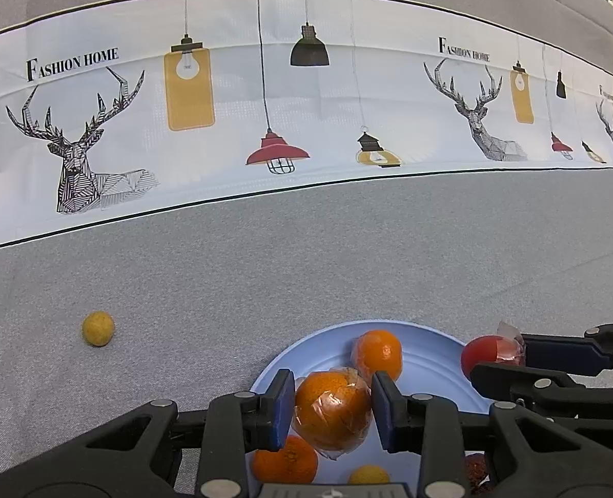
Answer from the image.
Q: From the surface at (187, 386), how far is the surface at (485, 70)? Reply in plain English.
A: Roughly 0.688 metres.
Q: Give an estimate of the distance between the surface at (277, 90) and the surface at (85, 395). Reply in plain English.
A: I get 0.424 metres.
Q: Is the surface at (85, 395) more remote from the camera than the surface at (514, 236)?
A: no
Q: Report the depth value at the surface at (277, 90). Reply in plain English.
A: The depth is 0.484 metres.
